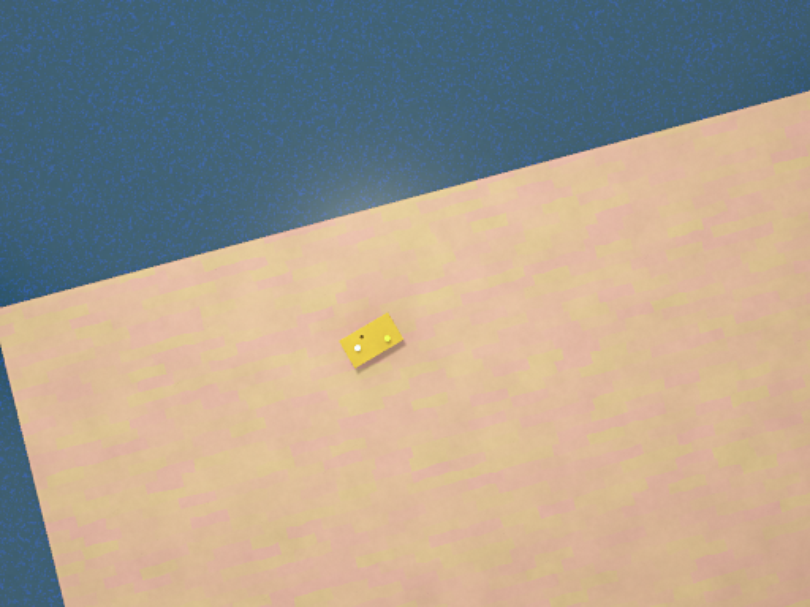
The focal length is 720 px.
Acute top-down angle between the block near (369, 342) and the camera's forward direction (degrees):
59
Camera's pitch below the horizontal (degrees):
88
